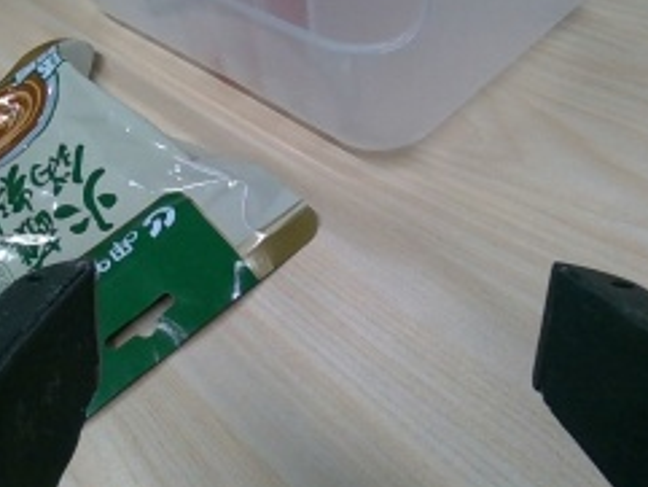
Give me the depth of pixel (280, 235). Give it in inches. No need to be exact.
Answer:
7in
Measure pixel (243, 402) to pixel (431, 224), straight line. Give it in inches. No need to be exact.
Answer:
3in
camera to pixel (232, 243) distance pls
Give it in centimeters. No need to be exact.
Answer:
18cm
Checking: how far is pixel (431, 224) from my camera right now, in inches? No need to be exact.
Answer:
7in
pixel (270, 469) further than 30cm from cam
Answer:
Nope
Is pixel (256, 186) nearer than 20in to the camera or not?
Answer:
Yep
